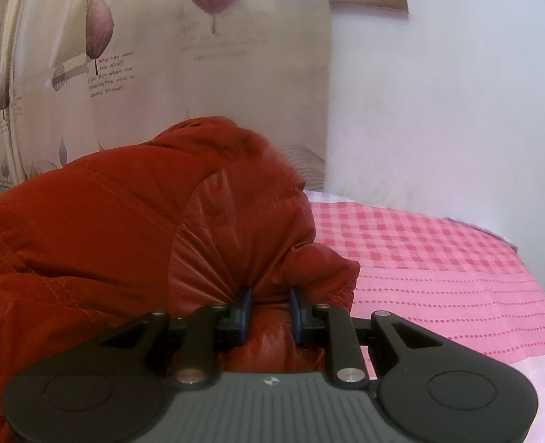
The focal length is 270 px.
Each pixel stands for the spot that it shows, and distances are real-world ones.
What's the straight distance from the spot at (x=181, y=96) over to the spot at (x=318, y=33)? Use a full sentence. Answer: Measured in 3D, the distance from the spot at (x=181, y=96) to the spot at (x=318, y=33) is 26.8 cm.
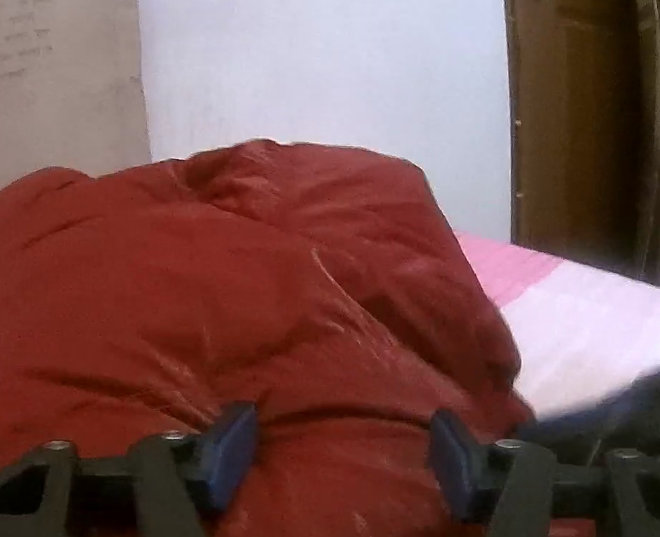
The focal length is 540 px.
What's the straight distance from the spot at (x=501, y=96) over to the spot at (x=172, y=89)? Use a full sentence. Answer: Measured in 3D, the distance from the spot at (x=501, y=96) to the spot at (x=172, y=89) is 55.7 cm.
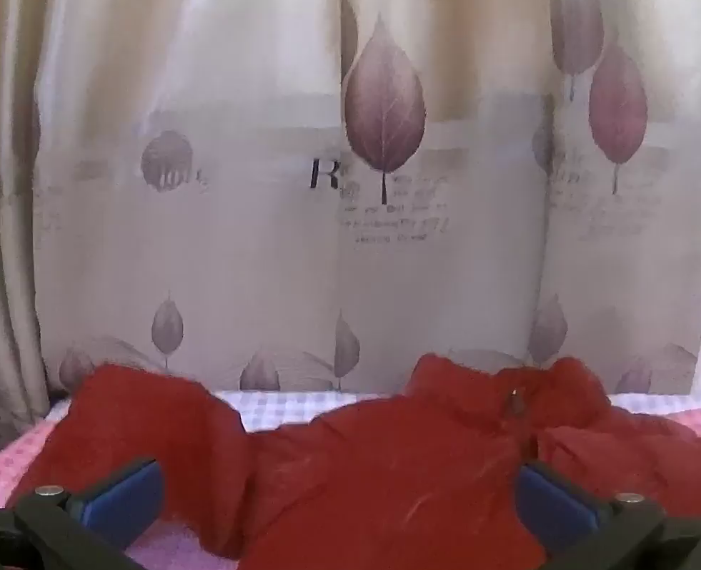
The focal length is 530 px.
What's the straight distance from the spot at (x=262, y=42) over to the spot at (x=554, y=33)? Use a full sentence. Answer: Measured in 3D, the distance from the spot at (x=262, y=42) to the spot at (x=554, y=33) is 34.7 cm.
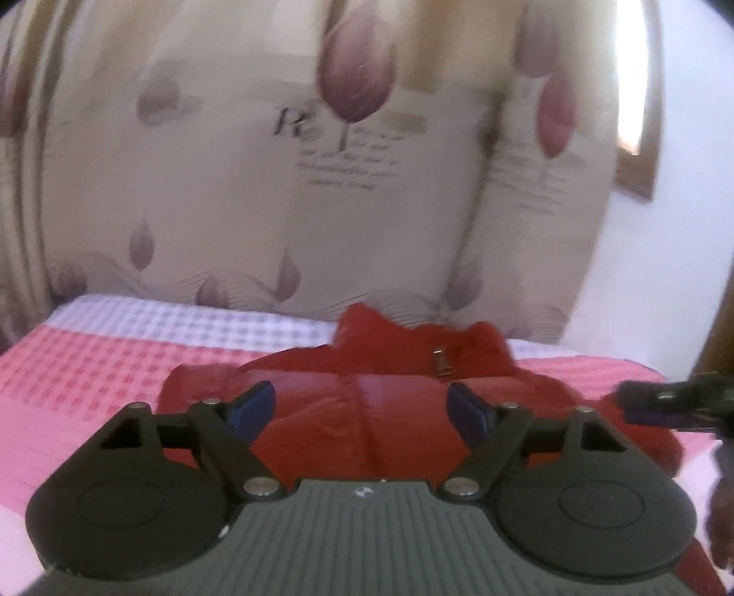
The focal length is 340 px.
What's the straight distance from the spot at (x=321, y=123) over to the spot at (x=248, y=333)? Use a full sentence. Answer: Measured in 3D, the distance from the spot at (x=321, y=123) to the spot at (x=248, y=333) is 29.2 cm.
